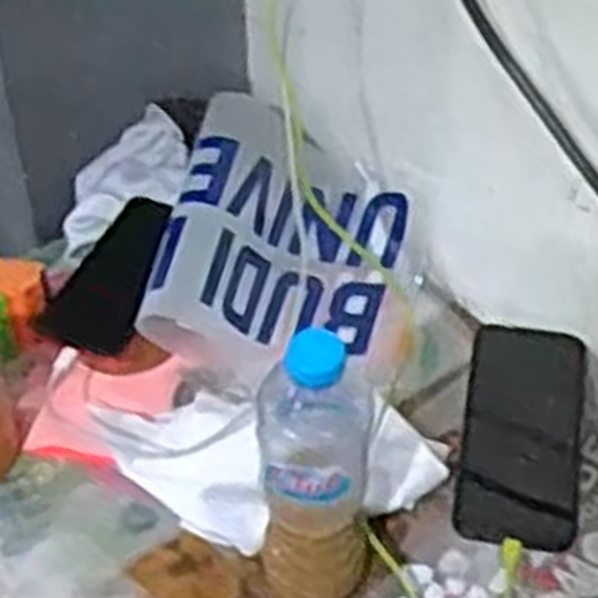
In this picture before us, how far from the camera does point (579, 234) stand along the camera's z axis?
86.8 centimetres

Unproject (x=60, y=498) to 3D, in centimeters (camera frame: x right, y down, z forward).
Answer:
(-16.3, 13.5, 90.4)

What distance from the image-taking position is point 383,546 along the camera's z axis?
860 mm

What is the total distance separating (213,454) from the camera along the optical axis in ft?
2.908

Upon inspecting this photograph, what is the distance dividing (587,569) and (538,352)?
0.150m

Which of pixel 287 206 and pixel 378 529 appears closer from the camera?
pixel 378 529

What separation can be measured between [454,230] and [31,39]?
369mm

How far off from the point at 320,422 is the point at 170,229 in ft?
0.848

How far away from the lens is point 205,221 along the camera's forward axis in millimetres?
962

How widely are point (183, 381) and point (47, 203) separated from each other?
0.224m

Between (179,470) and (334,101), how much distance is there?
32.3cm

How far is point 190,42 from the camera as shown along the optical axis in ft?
3.564

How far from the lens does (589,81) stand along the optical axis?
0.776m

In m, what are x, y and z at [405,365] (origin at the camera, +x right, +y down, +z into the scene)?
(0.082, 0.050, 0.982)

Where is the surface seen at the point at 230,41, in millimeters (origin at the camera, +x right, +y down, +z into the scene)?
(-60, -224, 1097)

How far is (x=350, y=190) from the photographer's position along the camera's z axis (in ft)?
3.470

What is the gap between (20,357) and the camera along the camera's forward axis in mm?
963

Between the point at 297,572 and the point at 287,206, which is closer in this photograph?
the point at 297,572

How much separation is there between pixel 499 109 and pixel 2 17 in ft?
1.303

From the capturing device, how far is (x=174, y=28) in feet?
3.516
